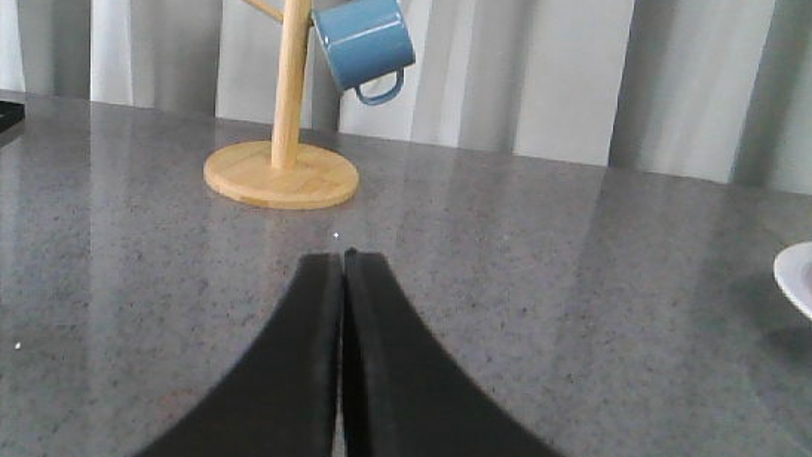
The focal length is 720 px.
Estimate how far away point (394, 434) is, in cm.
6.7
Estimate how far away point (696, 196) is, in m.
0.684
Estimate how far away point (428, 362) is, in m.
0.081
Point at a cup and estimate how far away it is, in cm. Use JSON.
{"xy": [362, 34], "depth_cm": 55.8}
